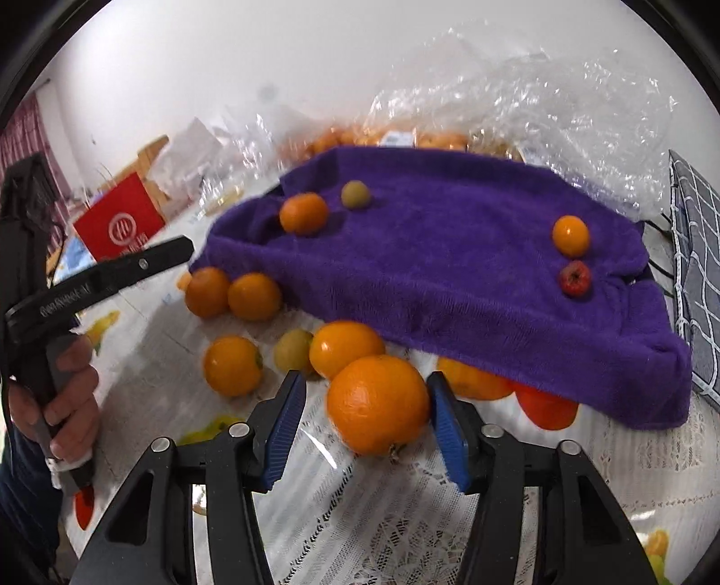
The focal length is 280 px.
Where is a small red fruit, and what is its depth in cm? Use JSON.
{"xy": [576, 279], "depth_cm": 13.3}
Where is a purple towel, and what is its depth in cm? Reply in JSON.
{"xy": [451, 263], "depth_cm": 18.1}
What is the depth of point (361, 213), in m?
0.238
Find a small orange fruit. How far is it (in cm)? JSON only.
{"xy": [378, 398], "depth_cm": 9.5}
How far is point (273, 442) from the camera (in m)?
0.073
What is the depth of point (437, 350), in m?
0.139
